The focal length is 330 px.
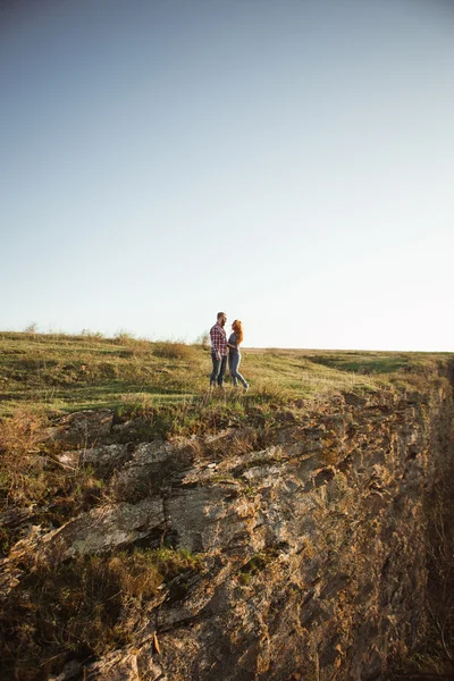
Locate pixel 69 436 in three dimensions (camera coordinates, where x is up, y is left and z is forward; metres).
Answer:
(-1.96, 3.21, 6.71)

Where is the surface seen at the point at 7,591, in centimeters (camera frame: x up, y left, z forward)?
(-330, 288, 431)

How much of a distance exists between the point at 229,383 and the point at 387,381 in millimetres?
7747

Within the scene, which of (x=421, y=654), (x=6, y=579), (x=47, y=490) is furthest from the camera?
(x=421, y=654)

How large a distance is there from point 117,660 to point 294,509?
423 cm

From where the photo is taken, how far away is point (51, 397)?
334 inches

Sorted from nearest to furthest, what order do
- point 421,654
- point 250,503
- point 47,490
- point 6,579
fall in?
point 6,579 < point 47,490 < point 250,503 < point 421,654

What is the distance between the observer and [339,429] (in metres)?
9.22

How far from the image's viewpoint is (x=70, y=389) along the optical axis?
9578 millimetres

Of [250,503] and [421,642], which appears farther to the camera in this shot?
[421,642]

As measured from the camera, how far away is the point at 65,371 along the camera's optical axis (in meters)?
10.9

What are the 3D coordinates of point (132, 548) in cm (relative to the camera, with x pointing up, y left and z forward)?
(-344, 156, 542)

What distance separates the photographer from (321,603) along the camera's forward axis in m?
7.18

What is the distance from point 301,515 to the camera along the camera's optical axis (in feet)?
24.1

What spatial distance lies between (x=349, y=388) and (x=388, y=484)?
335 cm

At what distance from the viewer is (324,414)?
31.1 feet

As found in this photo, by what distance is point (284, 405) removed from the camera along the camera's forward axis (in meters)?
9.38

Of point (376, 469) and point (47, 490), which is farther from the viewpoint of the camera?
point (376, 469)

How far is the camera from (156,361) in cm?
1381

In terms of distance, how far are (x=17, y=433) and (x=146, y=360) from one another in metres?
7.99

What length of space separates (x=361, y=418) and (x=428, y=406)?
5388mm

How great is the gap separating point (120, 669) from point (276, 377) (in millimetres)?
10459
